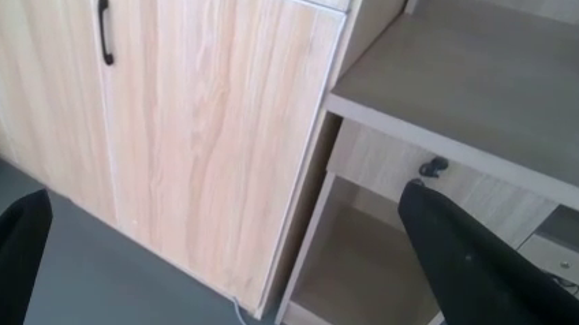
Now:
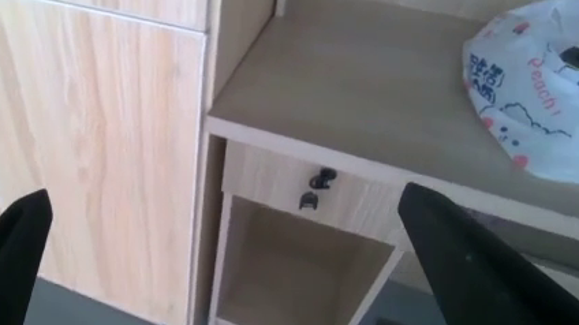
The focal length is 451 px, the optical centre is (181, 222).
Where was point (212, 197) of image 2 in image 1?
[315, 175]
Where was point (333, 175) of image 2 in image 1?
[445, 165]
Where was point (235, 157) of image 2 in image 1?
[348, 137]
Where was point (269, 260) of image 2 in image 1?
[350, 257]
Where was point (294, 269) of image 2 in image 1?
[374, 271]
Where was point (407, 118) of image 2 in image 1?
[532, 120]
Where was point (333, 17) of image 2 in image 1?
[465, 20]
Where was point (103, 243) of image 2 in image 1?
[197, 209]
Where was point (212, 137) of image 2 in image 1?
[329, 114]
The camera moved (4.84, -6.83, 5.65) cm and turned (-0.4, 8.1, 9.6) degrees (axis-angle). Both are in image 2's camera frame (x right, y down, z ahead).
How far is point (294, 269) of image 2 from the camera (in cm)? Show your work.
Match in image 1: (374, 271)
Lens distortion: small
Without the rotation = (374, 271) rotated by (0.4, -8.1, -9.6) degrees = (307, 239)
Parallax in y = 239 - 269 = -30 px
Pixels from centre = 239 - 222 = 17 px
Depth = (focal length * move down - pixels from centre * move ahead) / parallax = (451 * (-6.83) - 17 * 5.65) / (-30) = (-3080.33 - 96.05) / (-30) = -3176.38 / (-30) = 105.9 cm
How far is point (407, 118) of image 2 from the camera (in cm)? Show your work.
Match in image 1: (532, 120)
Lens distortion: small
Without the rotation = (532, 120) rotated by (0.4, -8.1, -9.6) degrees = (421, 79)
Parallax in y = 79 - 118 = -39 px
Pixels from centre = 79 - 222 = -143 px
Depth = (focal length * move down - pixels from centre * move ahead) / parallax = (451 * (-6.83) - (-143) * 5.65) / (-39) = (-3080.33 - (-807.95)) / (-39) = -2272.38 / (-39) = 58.3 cm
